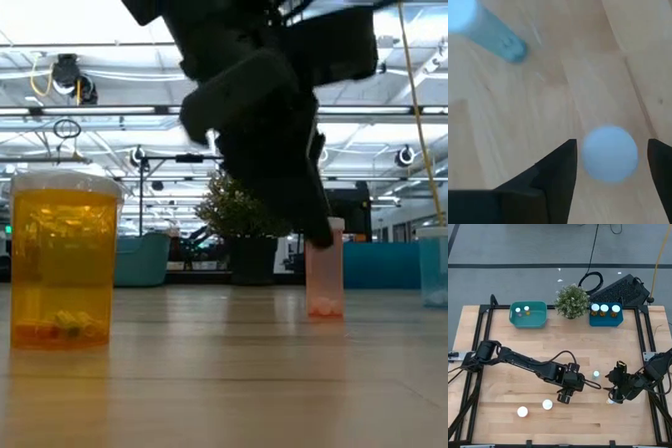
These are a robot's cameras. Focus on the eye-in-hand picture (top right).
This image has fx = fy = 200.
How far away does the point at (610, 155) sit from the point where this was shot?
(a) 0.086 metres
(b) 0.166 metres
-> a
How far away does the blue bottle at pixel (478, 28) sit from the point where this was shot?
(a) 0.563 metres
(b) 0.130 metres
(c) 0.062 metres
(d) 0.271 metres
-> b
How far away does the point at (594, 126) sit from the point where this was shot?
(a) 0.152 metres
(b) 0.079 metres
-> a
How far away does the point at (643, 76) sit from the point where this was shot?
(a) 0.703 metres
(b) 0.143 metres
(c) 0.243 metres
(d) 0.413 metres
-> b
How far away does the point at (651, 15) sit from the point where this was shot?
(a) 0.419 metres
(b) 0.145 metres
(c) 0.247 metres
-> b
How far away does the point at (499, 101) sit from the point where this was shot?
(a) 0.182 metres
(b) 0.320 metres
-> a
